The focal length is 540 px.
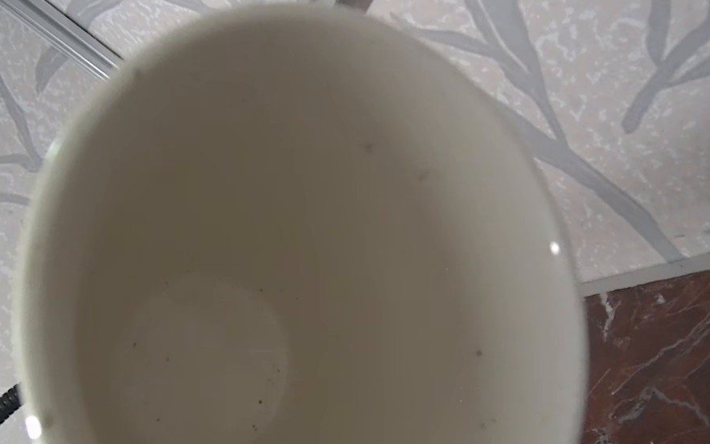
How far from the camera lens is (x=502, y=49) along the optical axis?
478 millimetres

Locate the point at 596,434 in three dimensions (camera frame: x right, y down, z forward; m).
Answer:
(0.204, 0.171, 0.456)

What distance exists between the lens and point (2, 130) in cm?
72.9

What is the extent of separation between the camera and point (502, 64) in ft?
1.603

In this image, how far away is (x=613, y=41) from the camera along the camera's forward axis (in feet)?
1.399

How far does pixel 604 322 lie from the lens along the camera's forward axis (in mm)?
542

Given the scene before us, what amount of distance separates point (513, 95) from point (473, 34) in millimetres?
61

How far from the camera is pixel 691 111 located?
43.5 centimetres

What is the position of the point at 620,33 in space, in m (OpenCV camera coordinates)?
(0.181, -0.116, 0.420)

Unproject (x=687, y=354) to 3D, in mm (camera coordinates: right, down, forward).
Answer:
(258, 101, 436)

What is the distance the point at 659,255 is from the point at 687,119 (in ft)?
0.531

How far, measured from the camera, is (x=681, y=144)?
45.8 cm

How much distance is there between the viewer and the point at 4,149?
72.4 centimetres

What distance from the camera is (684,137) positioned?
0.452 m

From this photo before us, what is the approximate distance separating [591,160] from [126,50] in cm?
60.2
